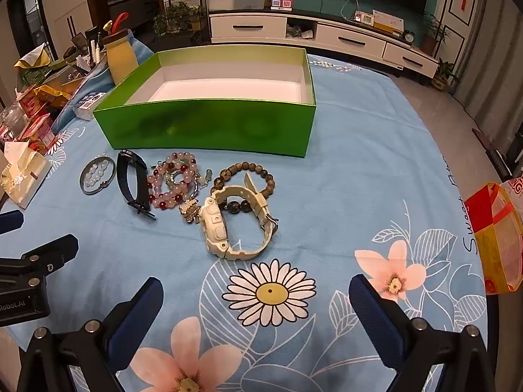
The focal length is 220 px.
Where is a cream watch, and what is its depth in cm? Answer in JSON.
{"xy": [210, 218], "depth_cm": 16.8}
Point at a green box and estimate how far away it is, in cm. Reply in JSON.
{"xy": [241, 118], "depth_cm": 21.7}
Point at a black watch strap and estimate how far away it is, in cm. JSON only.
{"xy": [126, 157], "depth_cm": 23.6}
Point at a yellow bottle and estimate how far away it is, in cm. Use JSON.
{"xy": [122, 60], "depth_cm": 34.0}
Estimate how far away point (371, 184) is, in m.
0.240
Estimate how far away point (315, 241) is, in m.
0.203
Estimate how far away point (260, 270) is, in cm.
18.7
